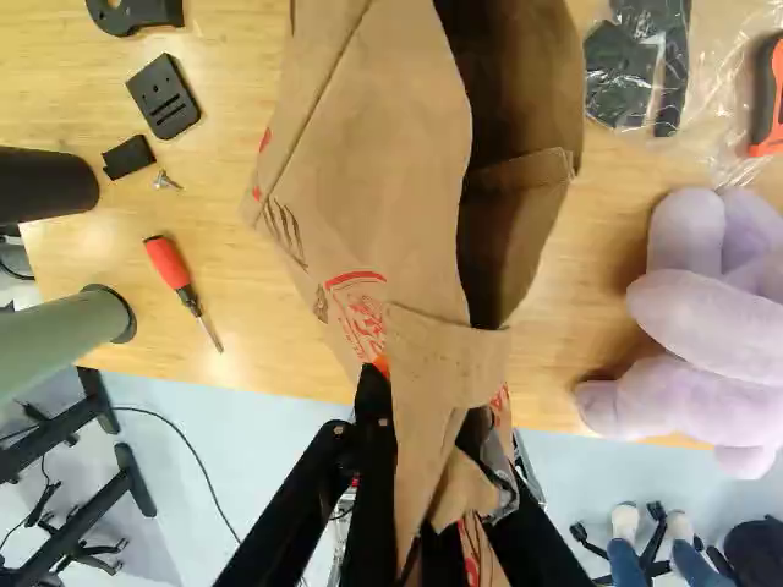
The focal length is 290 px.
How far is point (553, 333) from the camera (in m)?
0.37
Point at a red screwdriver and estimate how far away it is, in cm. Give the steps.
Position in the image: (164, 256)
Edge pixels: (153, 237), (222, 351)
Span in the image = √((222 - 153)² + (351 - 237)²) = 133 px
Real span ≈ 17.1 cm
Distance = focal length · real span / span in the image = 290 · 17.1 / 133 = 37.3 cm
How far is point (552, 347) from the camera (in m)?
0.38
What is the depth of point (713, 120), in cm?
26.8
